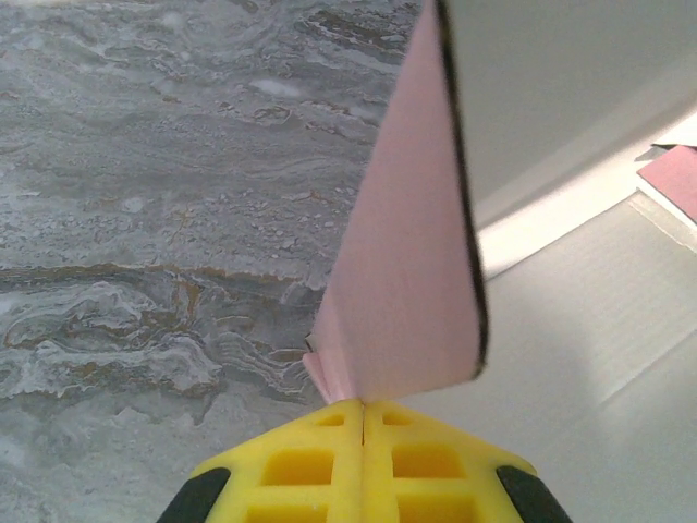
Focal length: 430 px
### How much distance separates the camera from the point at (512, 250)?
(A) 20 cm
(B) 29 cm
A

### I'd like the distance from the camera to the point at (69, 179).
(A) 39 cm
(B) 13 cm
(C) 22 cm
C

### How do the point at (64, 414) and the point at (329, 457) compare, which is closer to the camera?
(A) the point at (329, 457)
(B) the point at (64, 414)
A

